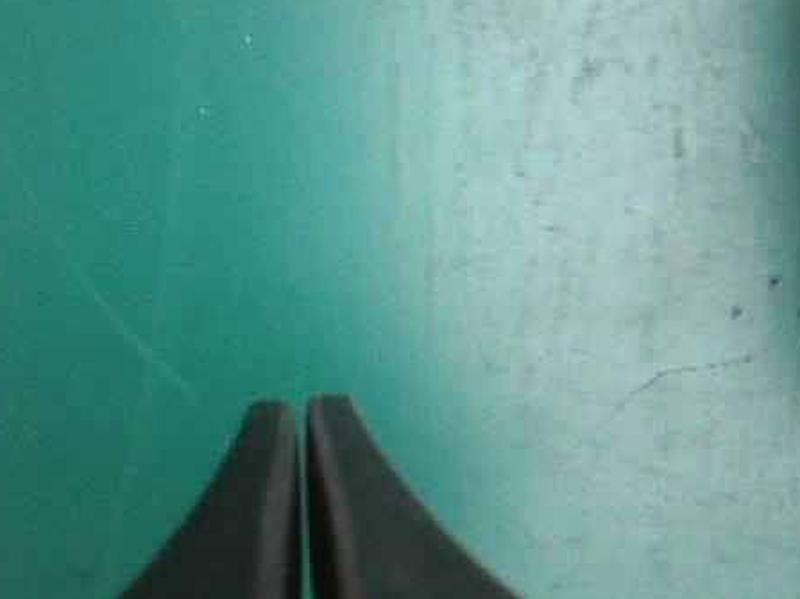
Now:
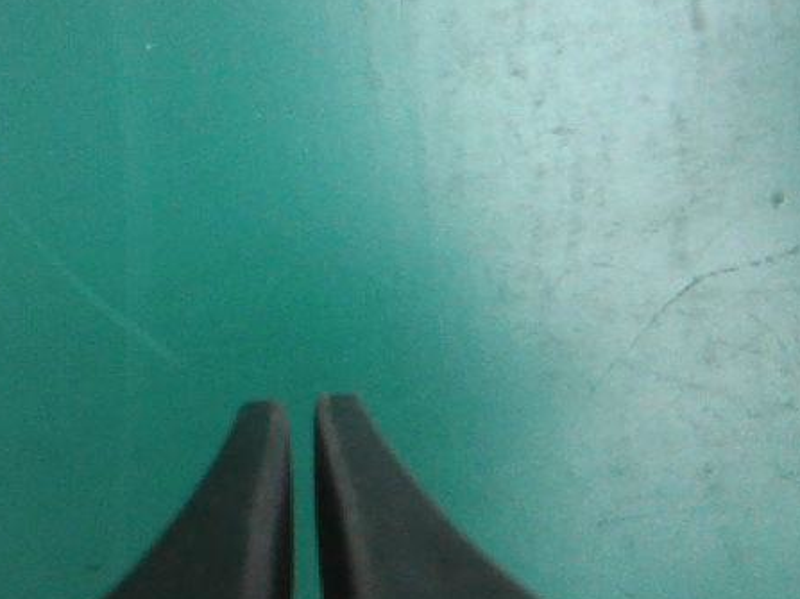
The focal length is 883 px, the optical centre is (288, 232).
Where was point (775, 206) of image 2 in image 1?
[734, 318]
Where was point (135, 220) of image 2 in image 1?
[167, 260]
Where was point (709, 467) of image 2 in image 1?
[657, 545]
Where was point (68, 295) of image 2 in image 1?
[96, 320]
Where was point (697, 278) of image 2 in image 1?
[660, 372]
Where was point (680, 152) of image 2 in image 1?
[656, 261]
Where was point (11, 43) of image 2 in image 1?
[79, 91]
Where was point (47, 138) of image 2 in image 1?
[98, 177]
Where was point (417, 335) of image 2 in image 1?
[409, 394]
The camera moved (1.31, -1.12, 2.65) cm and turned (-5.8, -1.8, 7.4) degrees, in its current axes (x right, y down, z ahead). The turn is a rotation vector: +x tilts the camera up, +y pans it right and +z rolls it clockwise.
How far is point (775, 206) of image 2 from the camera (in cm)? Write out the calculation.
In image 1: (734, 318)
Lens distortion: small
Without the rotation = (734, 318) rotated by (5.8, 1.8, -7.4) degrees = (770, 169)
Parallax in y = 169 - 206 = -37 px
Pixels from centre = 169 - 232 = -63 px
Depth = (focal length * move down - pixels from centre * move ahead) / parallax = (883 * (-1.12) - (-63) * 2.65) / (-37) = (-988.96 - (-166.95)) / (-37) = -822.01 / (-37) = 22.2 cm
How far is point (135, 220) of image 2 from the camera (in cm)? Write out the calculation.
In image 1: (167, 260)
Lens distortion: small
Without the rotation = (167, 260) rotated by (5.8, 1.8, -7.4) degrees = (194, 184)
Parallax in x = 194 - 135 = 59 px
Pixels from centre = 194 - 288 = -94 px
Depth = (focal length * move right - pixels from centre * move ahead) / parallax = (883 * 1.31 - (-94) * 2.65) / 59 = (1156.73 - (-249.1)) / 59 = 1405.83 / 59 = 23.8 cm
